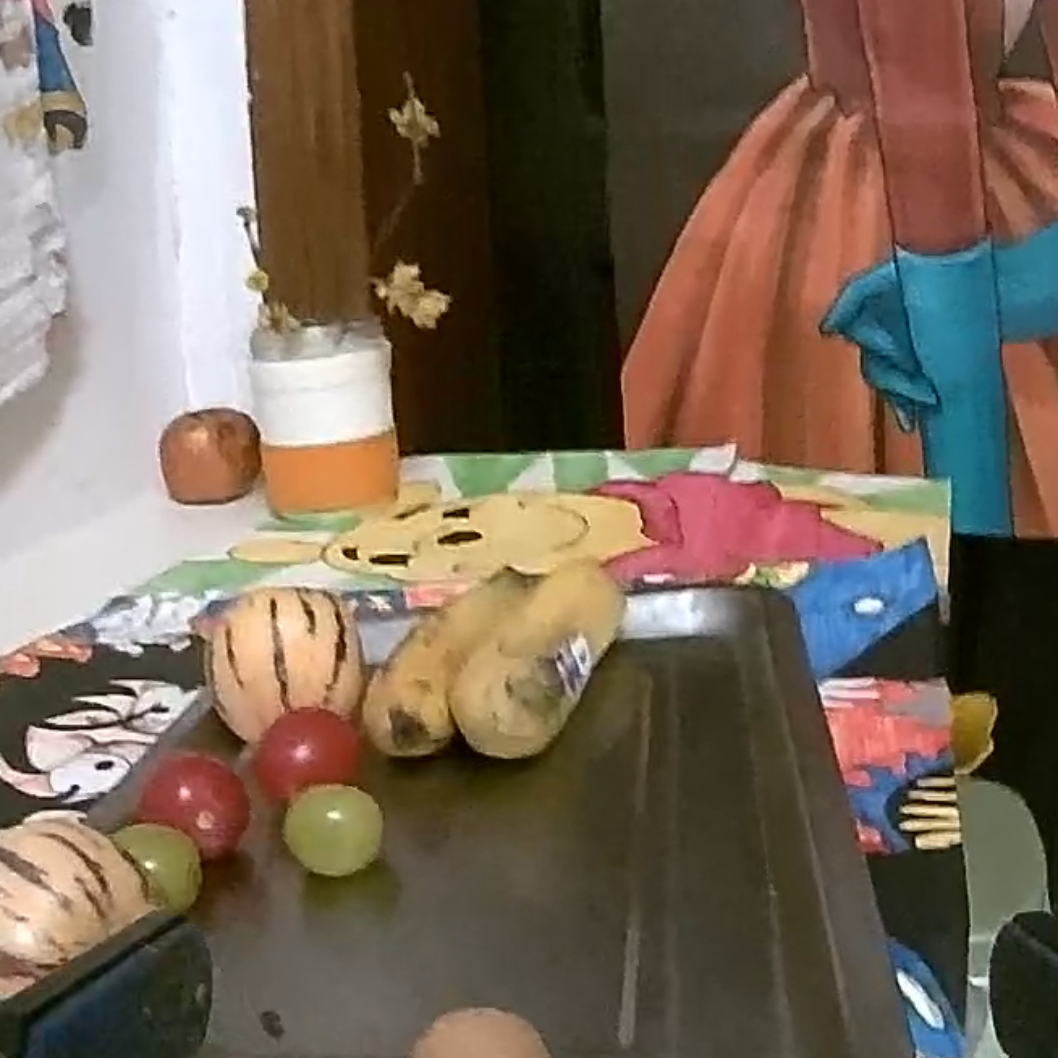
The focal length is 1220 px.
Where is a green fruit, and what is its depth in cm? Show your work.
Location: (329, 827)
Edges: (283, 831), (382, 831)
Apparent span = 382 - 283 = 99 px
Actual span ~ 2.6 cm
Depth = focal length * actual span / apparent span = 1220 * 2.6 / 99 = 32.0 cm
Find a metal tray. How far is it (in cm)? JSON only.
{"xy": [662, 892], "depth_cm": 28.0}
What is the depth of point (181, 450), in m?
0.70
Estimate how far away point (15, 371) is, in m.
0.59
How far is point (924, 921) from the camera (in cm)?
26.0
